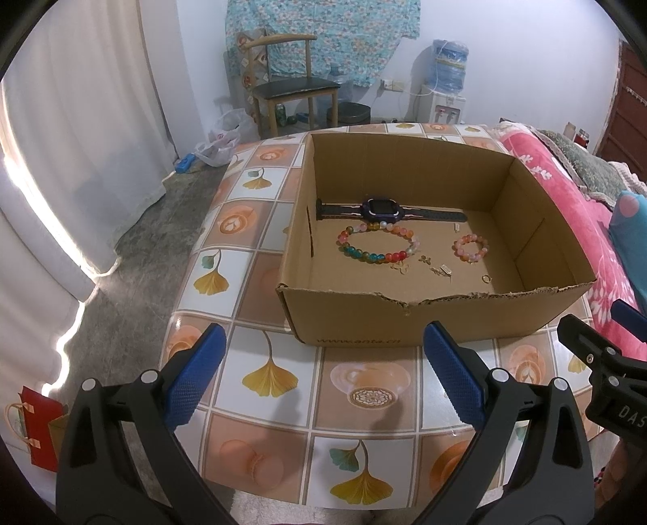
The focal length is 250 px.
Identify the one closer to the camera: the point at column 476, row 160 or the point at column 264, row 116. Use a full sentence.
Between the point at column 264, row 116 and the point at column 476, row 160, the nearer to the camera turns out to be the point at column 476, row 160.
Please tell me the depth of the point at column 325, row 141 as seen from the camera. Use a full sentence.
The distance between the lens and the point at column 325, row 141 is 28.5 centimeters.
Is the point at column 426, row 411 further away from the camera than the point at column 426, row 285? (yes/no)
no
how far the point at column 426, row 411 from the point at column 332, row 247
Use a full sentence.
Measured point to point, the point at column 426, row 411 and the point at column 332, row 247 are 21.4 centimeters apart.
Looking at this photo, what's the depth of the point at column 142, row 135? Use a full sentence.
The z-distance from the camera to the point at column 142, row 135 is 100.2 centimeters.
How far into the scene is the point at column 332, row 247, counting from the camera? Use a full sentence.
The depth at the point at column 332, row 247 is 30.7 centimeters.
